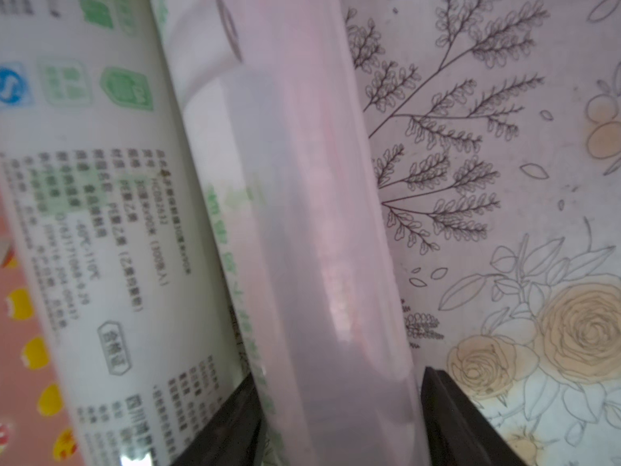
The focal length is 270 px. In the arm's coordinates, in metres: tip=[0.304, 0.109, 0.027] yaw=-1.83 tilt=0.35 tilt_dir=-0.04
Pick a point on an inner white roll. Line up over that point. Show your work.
Inner white roll: at (89, 208)
Going straight down, the gripper lands at: (349, 358)
Error right in the image ≈ -0.061 m
Error up in the image ≈ 0.060 m
Image right, in the arm's axes = (cos(yaw), sin(yaw)) = (cos(-1.83), sin(-1.83)) = (-0.256, -0.967)
Image up, in the arm's axes = (-sin(yaw), cos(yaw)) = (0.967, -0.256)
Move = error right · image right + error up · image up = -0.061 · (-0.256, -0.967) + 0.060 · (0.967, -0.256) = (0.074, 0.044) m
New position = tip + move = (0.304, 0.109) + (0.074, 0.044) = (0.378, 0.153) m
Length of the move = √(0.074² + 0.044²) = 0.086 m
Already lined up (within 0.02 m)? 0.086 ≥ 0.02, so no
